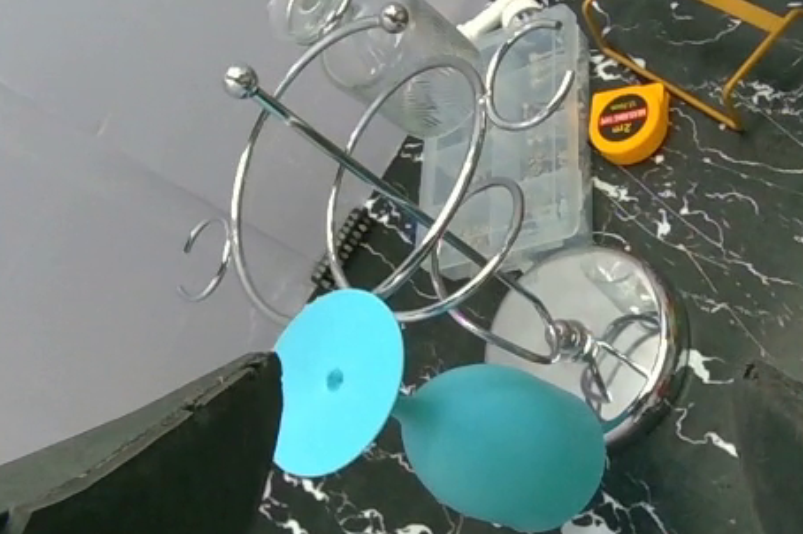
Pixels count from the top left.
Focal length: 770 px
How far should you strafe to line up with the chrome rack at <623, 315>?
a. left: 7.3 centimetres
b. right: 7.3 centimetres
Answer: b
